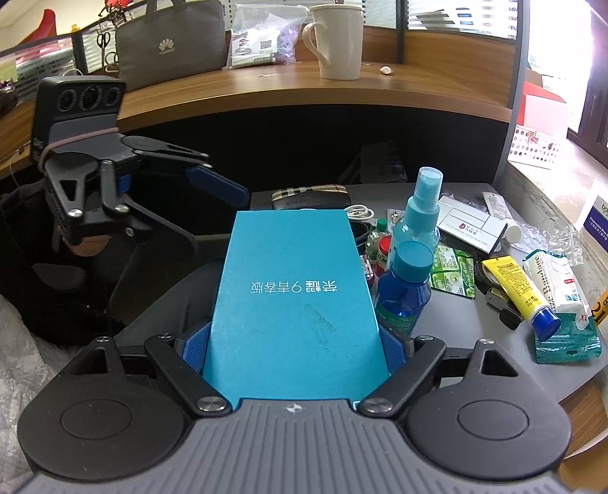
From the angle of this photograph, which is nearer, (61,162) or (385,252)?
(61,162)

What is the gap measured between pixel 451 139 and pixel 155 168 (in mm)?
440

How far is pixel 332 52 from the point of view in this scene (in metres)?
0.365

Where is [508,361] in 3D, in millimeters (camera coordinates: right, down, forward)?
(67, 34, 66)

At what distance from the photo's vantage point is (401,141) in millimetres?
868

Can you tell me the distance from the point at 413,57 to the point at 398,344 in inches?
36.04

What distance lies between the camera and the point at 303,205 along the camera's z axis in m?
0.371

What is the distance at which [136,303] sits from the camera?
1031 mm

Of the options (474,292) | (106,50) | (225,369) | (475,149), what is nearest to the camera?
(225,369)

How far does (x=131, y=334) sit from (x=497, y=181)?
705 mm

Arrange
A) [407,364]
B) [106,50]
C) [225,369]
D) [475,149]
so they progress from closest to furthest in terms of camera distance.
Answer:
[407,364] < [225,369] < [475,149] < [106,50]

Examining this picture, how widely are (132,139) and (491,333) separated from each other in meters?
0.400

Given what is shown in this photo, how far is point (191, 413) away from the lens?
0.054 metres

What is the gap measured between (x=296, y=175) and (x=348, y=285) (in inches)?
35.66

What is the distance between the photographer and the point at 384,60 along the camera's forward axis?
757 millimetres

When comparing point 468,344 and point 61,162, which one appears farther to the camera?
point 468,344

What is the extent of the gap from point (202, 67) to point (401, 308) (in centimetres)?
87.3

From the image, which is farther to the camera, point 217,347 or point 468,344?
point 468,344

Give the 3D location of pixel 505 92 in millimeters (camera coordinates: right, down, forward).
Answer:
(374, -287, 335)

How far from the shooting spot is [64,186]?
12.6 cm

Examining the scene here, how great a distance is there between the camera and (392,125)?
2.794ft

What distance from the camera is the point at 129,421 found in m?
0.044

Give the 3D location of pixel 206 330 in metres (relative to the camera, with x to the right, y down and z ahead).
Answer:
(-0.039, 0.034, 0.119)
